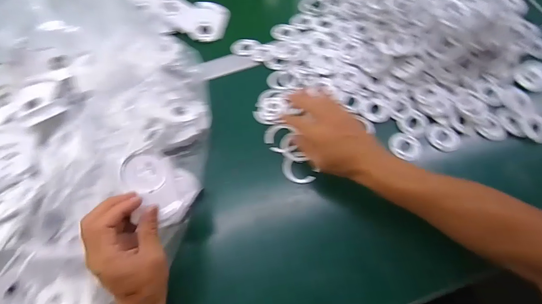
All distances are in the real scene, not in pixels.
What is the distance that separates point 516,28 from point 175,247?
649mm

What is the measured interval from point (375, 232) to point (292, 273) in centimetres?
13.9

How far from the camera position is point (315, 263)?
0.432m

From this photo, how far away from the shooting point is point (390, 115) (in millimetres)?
469

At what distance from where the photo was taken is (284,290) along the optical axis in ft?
1.419

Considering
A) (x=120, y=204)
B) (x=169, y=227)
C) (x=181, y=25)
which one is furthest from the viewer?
(x=181, y=25)

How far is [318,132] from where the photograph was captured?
374 millimetres

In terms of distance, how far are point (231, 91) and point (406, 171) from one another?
1.002 feet

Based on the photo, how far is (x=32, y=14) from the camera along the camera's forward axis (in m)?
0.441

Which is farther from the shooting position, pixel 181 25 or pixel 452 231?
pixel 181 25

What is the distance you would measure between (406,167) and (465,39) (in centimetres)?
23.7

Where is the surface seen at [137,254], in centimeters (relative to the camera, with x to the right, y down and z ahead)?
(-14.1, 10.9, 31.7)

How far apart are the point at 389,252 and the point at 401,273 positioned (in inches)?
1.33

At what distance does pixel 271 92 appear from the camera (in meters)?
0.504

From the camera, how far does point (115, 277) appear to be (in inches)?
11.80

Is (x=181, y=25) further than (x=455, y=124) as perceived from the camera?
Yes

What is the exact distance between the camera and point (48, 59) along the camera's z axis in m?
0.493

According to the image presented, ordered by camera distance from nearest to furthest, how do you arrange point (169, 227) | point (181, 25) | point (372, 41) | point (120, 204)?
point (120, 204)
point (169, 227)
point (372, 41)
point (181, 25)

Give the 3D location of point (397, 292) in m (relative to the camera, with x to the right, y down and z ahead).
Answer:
(0.184, 0.204, 0.415)

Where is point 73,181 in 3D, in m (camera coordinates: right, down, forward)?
(-0.268, 0.039, 0.405)

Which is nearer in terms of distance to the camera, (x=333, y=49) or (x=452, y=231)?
(x=452, y=231)

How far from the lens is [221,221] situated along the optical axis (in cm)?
45.3

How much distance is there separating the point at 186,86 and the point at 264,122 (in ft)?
0.454
